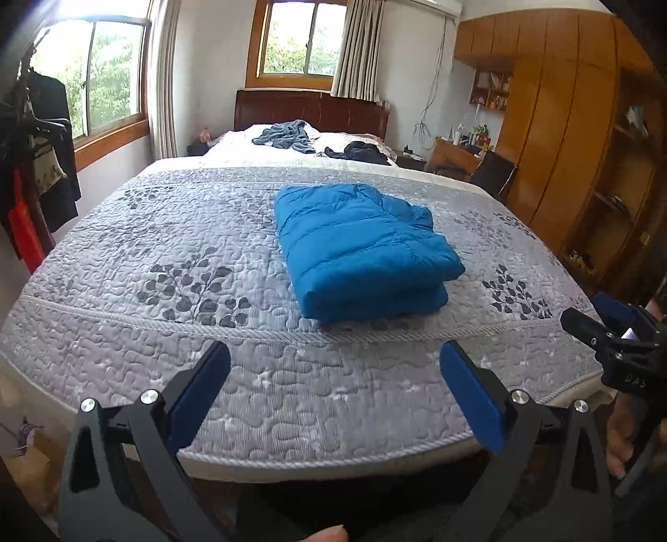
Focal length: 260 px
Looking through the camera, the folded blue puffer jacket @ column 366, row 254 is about 12 in away.
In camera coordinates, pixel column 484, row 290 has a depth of 16 in.
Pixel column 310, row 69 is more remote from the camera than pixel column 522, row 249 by 73 in.
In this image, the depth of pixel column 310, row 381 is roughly 10 in.
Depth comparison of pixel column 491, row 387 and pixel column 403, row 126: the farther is pixel column 403, row 126.
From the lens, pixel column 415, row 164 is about 113 in away.
